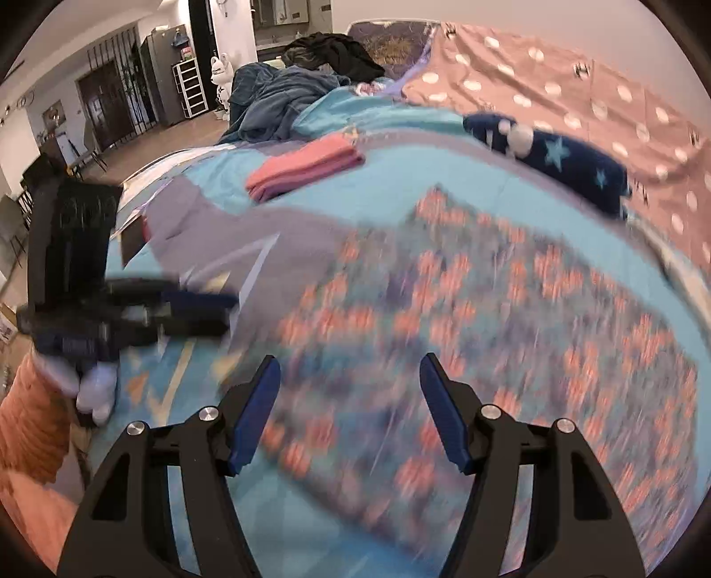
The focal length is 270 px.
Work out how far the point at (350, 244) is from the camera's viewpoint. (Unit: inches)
Its depth is about 8.9 in.
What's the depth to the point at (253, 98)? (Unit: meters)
Its depth is about 0.810 m.
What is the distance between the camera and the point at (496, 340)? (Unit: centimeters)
That's 16.1 cm.
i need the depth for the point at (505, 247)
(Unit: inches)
Maybe 8.6 in.
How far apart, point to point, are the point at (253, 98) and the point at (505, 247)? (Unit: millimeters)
~1051 mm
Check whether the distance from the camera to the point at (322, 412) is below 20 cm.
yes
